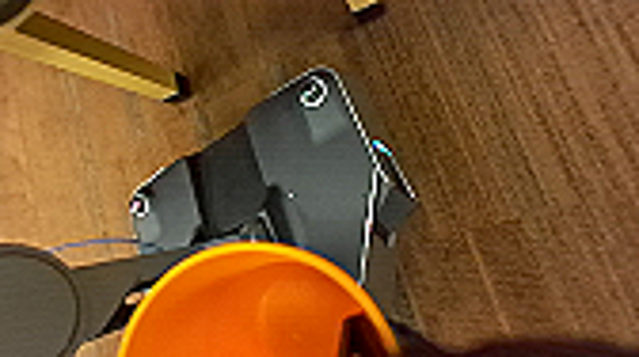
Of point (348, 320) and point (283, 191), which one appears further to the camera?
point (283, 191)

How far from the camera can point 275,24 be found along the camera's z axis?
103.3cm

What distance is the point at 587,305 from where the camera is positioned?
71.2 centimetres

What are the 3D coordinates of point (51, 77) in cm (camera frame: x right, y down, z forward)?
(-119.3, -45.2, 152.8)

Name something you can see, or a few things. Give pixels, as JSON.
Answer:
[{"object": "orange bowl", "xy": [256, 305]}]

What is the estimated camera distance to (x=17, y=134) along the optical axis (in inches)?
64.67

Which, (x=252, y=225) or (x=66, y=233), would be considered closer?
(x=252, y=225)

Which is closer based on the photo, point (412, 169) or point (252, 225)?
point (252, 225)

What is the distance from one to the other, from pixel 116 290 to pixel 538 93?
85.7 cm

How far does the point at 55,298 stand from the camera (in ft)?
1.07

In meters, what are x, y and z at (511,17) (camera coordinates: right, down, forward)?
(0.437, -0.368, 0.775)

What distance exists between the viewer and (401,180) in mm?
642

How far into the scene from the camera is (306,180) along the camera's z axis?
2.139ft

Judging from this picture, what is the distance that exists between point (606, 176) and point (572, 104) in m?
0.16

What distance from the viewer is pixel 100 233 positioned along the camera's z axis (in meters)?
1.38

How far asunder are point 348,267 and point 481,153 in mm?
440

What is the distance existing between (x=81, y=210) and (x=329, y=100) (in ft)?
4.28

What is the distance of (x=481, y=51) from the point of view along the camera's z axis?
796mm
